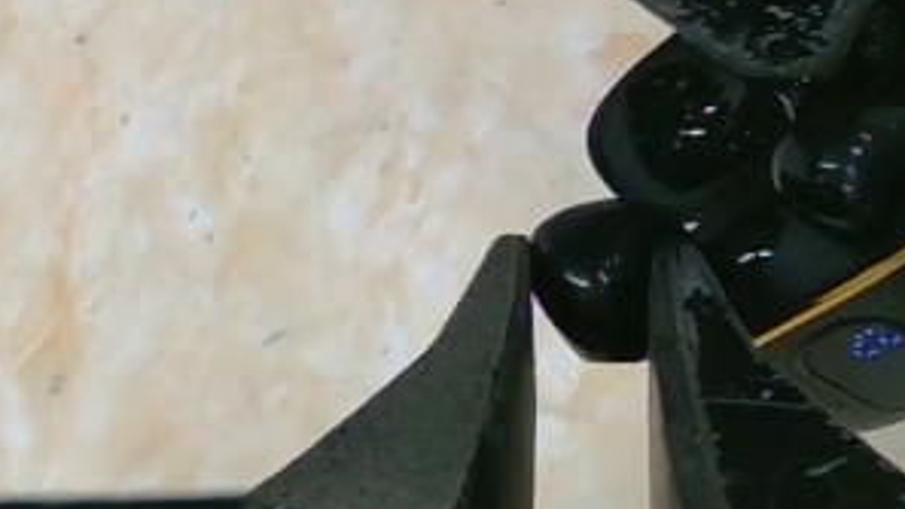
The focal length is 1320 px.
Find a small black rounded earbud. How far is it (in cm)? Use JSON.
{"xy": [601, 242], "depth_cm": 14.6}
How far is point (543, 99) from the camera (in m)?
0.35
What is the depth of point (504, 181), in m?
0.35
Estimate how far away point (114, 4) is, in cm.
46.0
